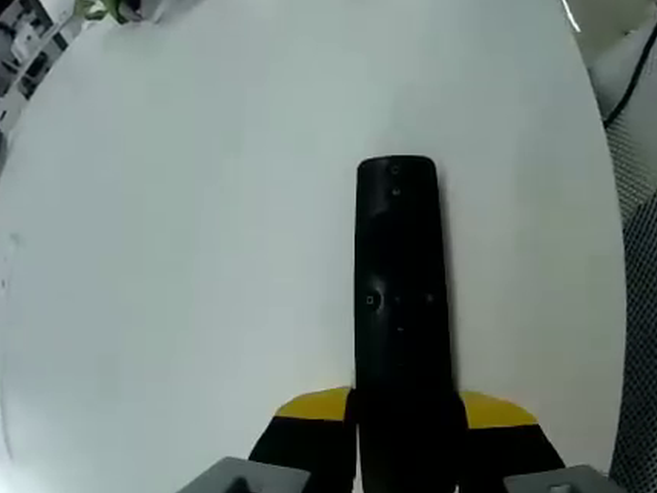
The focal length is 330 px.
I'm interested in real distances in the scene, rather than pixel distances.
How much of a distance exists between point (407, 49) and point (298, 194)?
13.0 cm

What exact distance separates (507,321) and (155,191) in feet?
0.745

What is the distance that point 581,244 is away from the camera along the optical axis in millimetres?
123

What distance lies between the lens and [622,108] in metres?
0.126

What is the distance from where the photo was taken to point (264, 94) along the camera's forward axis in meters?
0.207

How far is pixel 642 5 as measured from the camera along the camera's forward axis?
78.4 centimetres

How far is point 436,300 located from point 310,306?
0.061m

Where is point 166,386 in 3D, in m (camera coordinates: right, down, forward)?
(-0.097, 0.078, 0.157)

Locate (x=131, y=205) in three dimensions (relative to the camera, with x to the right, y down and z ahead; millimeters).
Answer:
(-149, -27, 207)

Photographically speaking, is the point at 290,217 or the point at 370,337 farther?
the point at 290,217

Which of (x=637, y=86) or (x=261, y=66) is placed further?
(x=261, y=66)

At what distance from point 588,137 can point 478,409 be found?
0.168m

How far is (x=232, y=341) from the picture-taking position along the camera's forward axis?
155 millimetres

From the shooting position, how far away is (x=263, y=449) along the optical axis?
75 millimetres

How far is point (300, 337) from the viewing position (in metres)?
0.147

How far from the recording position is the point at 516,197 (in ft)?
0.461

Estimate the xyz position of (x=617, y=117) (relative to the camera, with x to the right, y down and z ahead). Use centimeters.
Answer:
(17.8, -8.2, 13.1)

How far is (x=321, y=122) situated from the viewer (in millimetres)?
185

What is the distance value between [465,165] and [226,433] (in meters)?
0.187

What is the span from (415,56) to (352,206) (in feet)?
0.398

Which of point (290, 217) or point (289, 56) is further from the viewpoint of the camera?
point (289, 56)
